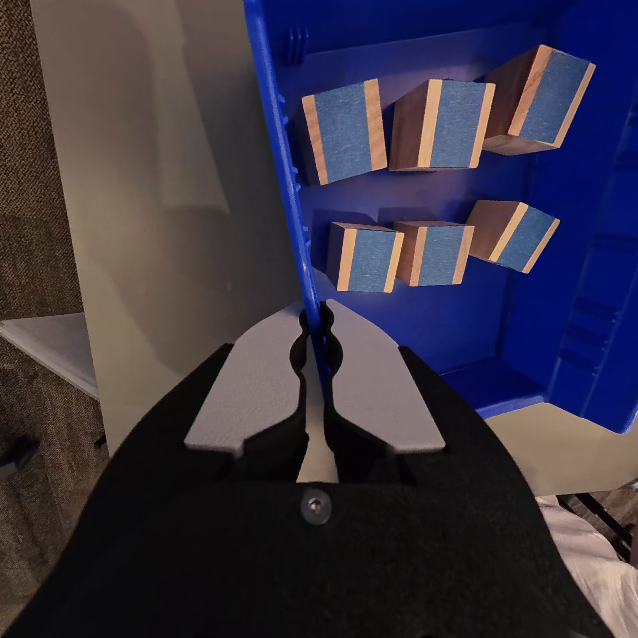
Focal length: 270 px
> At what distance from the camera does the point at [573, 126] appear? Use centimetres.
It's 17.1 centimetres away.
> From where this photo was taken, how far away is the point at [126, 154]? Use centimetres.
Its depth is about 15.5 centimetres.
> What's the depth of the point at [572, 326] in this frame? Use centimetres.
20.6 centimetres from the camera.
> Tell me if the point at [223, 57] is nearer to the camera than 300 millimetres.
yes
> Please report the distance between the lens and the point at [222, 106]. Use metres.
0.154 metres or so.
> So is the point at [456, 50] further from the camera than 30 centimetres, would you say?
no
